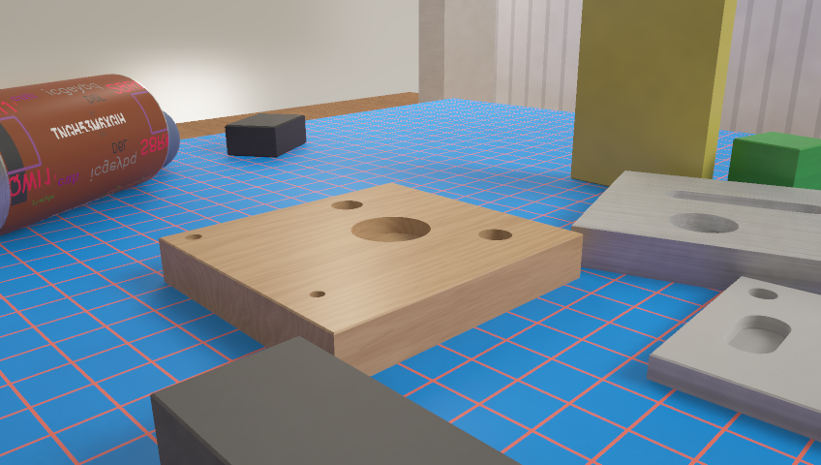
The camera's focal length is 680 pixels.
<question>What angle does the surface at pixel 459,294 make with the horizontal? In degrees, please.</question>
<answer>About 90°</answer>
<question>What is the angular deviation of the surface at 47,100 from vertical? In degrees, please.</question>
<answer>About 57°</answer>
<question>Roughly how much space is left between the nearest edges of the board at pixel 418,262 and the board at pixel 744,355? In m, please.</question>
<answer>About 0.053 m</answer>
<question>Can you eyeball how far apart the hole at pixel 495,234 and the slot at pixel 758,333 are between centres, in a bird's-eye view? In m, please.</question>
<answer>About 0.097 m</answer>
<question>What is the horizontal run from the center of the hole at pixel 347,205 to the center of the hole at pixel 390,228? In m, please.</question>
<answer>About 0.040 m</answer>
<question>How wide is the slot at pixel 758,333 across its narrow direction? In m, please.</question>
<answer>About 0.014 m</answer>
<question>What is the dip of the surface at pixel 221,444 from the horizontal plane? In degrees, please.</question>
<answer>About 0°</answer>
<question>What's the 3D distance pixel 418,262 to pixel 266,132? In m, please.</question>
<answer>About 0.275 m</answer>
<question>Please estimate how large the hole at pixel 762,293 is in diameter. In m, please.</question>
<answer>About 0.010 m</answer>
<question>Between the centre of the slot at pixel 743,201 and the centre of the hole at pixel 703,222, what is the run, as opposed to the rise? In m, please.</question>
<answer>About 0.043 m</answer>
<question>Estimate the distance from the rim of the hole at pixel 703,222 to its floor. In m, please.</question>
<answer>About 0.006 m</answer>
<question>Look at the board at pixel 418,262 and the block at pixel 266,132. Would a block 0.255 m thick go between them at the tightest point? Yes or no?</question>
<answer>No</answer>
